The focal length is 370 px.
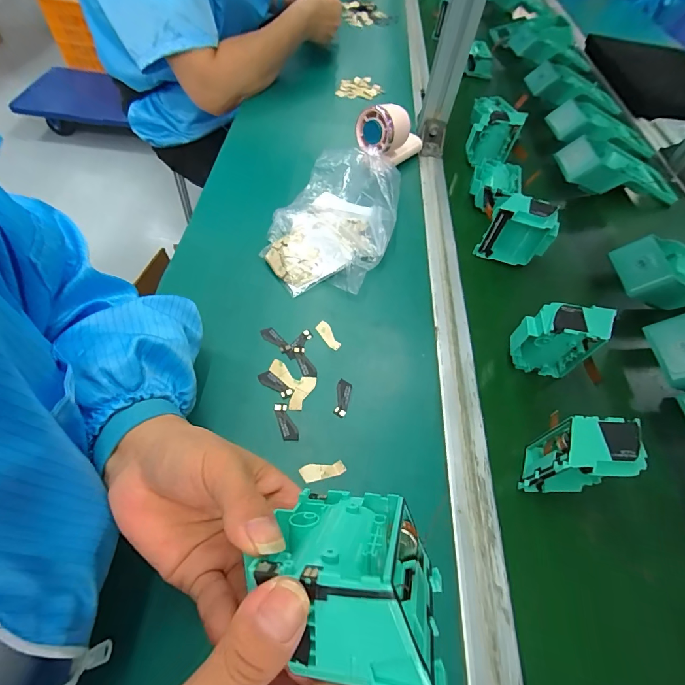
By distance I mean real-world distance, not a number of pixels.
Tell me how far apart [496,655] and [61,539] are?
0.896 ft

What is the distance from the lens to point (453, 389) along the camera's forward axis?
361mm

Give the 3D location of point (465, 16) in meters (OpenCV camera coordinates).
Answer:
(0.179, -0.474, 0.538)

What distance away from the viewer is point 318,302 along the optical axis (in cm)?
40.6

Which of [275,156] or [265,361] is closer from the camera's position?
[265,361]

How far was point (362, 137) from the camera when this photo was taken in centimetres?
50.9

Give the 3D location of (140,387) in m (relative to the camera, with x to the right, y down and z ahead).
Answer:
(-0.126, 0.028, 0.231)

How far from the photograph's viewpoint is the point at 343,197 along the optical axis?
19.72 inches

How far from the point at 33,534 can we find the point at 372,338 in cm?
29.4

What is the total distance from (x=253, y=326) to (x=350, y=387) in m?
0.120

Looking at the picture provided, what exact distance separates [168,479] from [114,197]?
1978 millimetres

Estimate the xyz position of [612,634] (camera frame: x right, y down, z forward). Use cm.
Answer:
(19.9, 21.5, 27.3)

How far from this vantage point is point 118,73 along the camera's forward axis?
72.6 centimetres

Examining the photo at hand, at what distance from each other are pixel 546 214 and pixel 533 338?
6.72 inches

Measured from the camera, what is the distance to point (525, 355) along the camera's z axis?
37.0 cm

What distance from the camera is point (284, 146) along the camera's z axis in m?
0.627

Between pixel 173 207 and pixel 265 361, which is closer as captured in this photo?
pixel 265 361

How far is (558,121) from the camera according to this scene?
0.638 metres

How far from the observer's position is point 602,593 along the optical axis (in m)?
0.286

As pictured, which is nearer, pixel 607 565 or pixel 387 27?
pixel 607 565

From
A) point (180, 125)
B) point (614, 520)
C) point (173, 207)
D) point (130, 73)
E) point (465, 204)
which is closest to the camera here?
point (614, 520)

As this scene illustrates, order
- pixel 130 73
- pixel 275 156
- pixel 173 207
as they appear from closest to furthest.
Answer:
pixel 275 156
pixel 130 73
pixel 173 207

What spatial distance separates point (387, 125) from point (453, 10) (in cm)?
24.3
